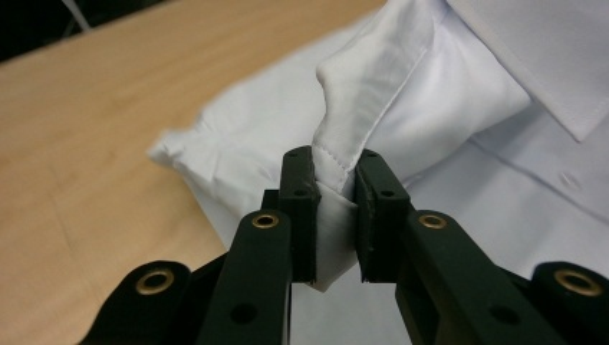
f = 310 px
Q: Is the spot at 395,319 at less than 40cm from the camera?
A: Yep.
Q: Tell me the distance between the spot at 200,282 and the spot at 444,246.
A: 52mm.
